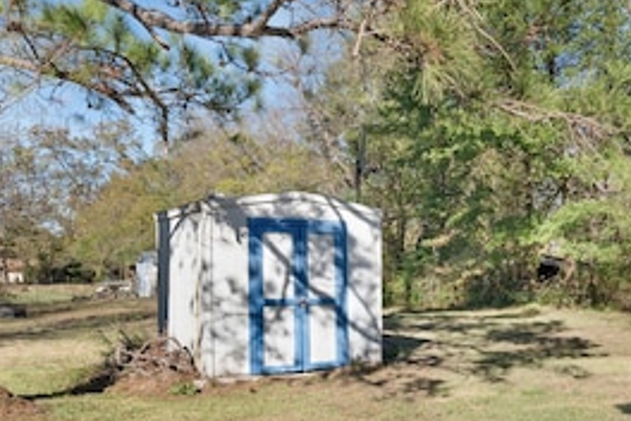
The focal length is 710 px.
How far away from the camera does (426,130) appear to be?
14859 mm

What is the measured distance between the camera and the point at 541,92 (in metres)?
4.66

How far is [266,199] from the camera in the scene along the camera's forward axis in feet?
26.7

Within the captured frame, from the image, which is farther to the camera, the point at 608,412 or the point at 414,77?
the point at 608,412

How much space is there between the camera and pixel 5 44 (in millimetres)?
4772

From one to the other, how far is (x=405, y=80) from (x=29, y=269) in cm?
3306

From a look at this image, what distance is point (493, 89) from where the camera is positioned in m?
4.51

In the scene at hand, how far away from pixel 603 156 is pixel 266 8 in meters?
2.31

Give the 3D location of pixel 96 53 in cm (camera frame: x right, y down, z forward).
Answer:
(-118, -88, 469)

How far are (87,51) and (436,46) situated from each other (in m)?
2.02

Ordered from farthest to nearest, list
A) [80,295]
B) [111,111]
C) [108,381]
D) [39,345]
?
[80,295] > [39,345] > [108,381] > [111,111]

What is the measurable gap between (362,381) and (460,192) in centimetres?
1088

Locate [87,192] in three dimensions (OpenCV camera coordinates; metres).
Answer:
(-7.72, -0.46, 28.49)

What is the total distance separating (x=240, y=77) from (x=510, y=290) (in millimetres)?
15406

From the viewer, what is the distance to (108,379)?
839 cm

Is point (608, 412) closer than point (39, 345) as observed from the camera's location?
Yes

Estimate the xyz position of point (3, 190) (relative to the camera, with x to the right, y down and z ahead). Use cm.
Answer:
(-747, -36, 2055)

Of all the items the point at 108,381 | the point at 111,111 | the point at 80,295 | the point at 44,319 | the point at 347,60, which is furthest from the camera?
the point at 80,295

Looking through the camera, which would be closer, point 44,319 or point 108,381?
point 108,381

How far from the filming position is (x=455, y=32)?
3907 mm

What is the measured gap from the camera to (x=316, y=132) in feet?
70.9

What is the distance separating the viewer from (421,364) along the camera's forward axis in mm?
8890

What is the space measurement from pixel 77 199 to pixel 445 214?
1743 cm
